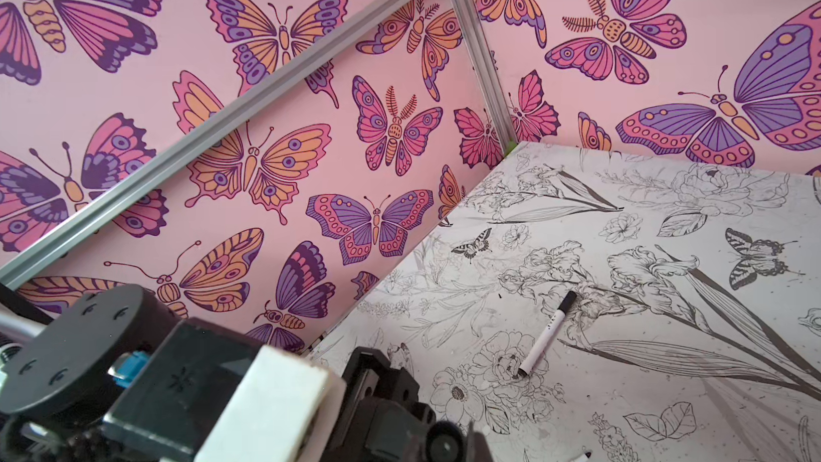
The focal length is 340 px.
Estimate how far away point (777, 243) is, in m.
0.415
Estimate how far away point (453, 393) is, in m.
0.483
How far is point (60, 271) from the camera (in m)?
0.507
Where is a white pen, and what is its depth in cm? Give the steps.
Pixel: (552, 327)
Opposite edges: (519, 377), (575, 292)
Size in the image = √((575 - 519)² + (377 - 292)²) = 102 px
Actual size ≈ 14.0 cm
Distance from the camera = focal length · actual size / size in the image = 340 · 14.0 / 102 = 46.7 cm
